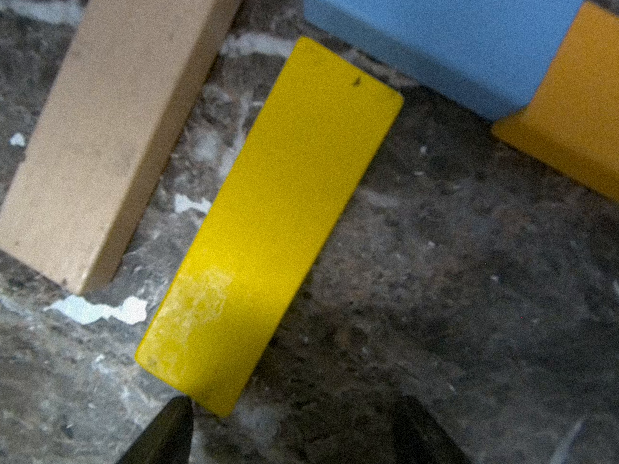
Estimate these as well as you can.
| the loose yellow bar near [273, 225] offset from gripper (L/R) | left 5 millimeters |
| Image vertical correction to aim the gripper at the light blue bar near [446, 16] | up |
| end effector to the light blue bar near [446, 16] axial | 26 millimeters |
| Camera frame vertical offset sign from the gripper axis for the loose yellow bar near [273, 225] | up |
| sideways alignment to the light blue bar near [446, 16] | right 36 millimeters |
